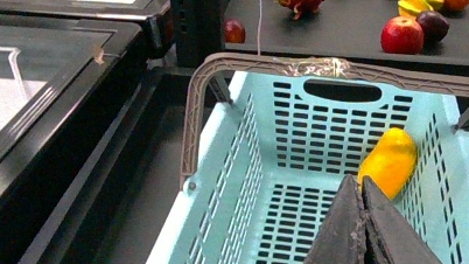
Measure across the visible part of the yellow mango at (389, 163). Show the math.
Actual size ≈ 6.3 cm
Edges: (372, 150), (409, 177)
Size in the image = √((409 - 372)² + (177 - 150)²) = 46 px
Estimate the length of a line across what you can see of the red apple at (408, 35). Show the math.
Actual size ≈ 9.2 cm
Edges: (382, 34), (423, 36)
Size in the image = √((423 - 382)² + (36 - 34)²) = 41 px
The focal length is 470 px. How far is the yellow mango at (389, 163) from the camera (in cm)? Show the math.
Distance from the camera = focal length × actual size / size in the image = 470 × 6.3 / 46 = 64.4 cm
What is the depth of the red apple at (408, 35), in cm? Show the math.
Distance from the camera = focal length × actual size / size in the image = 470 × 9.2 / 41 = 105.5 cm
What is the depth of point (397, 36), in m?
1.060
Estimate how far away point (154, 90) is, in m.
0.828
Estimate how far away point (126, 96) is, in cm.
77.8
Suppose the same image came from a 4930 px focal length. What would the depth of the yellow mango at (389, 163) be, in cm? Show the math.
Distance from the camera = focal length × actual size / size in the image = 4930 × 6.3 / 46 = 675.2 cm
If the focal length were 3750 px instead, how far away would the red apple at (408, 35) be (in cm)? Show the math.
Distance from the camera = focal length × actual size / size in the image = 3750 × 9.2 / 41 = 841.5 cm
